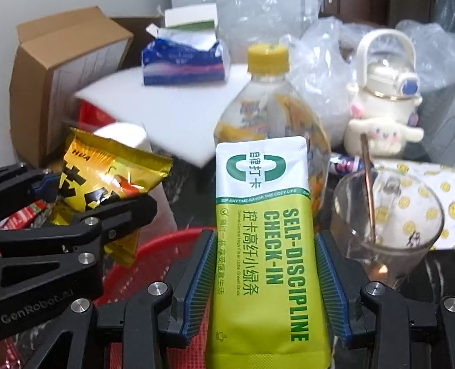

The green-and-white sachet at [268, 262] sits 11 cm from the camera.
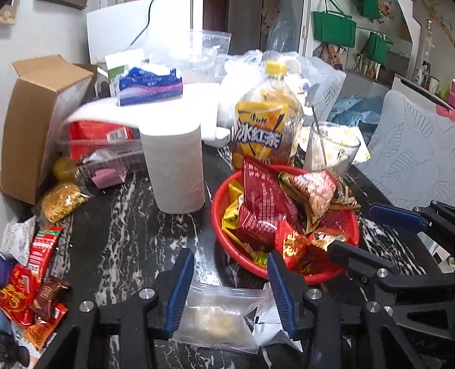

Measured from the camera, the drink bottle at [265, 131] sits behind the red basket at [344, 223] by 5 cm.
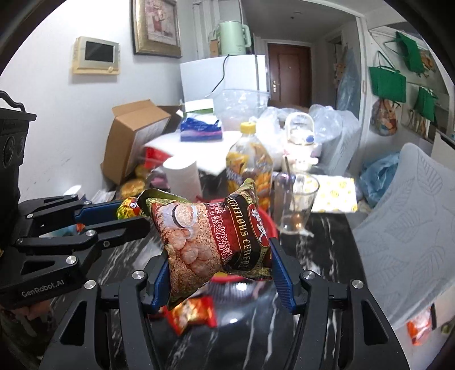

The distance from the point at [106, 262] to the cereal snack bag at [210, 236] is 36 cm.
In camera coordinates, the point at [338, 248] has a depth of 29 cm.
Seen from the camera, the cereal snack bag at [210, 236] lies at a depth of 9 cm.
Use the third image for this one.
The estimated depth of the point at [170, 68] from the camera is 87 cm.
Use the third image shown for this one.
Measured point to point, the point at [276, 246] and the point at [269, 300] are 20 cm apart.
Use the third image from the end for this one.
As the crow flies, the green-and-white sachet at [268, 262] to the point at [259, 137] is 9 cm.
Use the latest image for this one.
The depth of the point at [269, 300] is 23 cm.
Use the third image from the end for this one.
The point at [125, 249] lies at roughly 15 cm from the camera.
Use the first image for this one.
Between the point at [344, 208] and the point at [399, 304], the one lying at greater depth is the point at [344, 208].
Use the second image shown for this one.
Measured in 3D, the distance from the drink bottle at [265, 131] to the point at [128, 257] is 25 cm.
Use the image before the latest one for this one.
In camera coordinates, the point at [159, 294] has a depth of 7 cm.
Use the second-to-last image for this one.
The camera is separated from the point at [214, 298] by 17 cm.
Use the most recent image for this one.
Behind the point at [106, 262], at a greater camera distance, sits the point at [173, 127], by 46 cm.
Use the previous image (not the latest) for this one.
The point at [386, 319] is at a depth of 5 cm.
